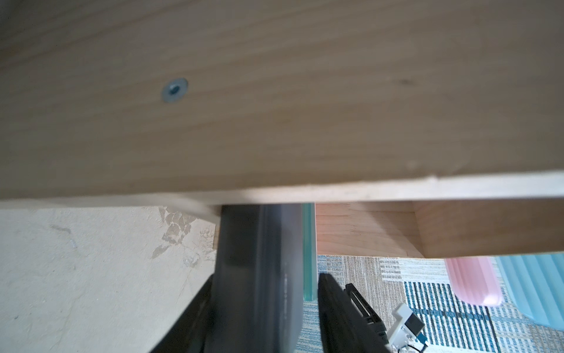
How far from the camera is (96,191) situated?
2.39 inches

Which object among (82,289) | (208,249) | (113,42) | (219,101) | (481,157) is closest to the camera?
(481,157)

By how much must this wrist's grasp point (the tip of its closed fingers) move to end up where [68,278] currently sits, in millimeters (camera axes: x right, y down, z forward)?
(-206, 51, 102)

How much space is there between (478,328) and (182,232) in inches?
35.41

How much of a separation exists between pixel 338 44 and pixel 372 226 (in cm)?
39.4

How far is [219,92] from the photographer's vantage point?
0.062 m

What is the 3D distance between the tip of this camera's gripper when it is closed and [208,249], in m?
0.373

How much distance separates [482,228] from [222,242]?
28.5cm

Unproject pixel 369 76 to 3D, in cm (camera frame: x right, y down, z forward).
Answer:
(2.4, -2.3, 5.0)

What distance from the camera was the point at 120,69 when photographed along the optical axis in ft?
0.275

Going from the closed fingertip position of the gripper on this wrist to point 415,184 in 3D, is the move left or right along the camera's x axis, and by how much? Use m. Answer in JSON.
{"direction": "right", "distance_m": 0.029}

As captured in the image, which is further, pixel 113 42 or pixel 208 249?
pixel 208 249

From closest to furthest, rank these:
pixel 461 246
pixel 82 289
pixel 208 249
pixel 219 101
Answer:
pixel 219 101 < pixel 82 289 < pixel 461 246 < pixel 208 249

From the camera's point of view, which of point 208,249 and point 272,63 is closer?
point 272,63

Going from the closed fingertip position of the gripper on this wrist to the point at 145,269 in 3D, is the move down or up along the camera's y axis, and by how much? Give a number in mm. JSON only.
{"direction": "down", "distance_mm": 80}

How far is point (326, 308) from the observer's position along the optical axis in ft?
0.273

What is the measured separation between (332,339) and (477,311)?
0.887 meters

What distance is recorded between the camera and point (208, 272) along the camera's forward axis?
16.56 inches

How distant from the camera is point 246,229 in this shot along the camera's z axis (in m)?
0.074

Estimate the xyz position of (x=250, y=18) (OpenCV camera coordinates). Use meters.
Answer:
(-0.008, -0.052, 0.072)

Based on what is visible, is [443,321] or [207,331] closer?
[207,331]

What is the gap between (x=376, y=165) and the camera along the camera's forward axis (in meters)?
0.042

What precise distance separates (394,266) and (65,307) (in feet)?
2.785

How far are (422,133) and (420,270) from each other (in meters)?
0.878

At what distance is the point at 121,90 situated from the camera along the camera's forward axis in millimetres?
77

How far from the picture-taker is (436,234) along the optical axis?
0.301 m

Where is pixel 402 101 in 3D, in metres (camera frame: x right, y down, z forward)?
(0.030, -0.015, 0.045)
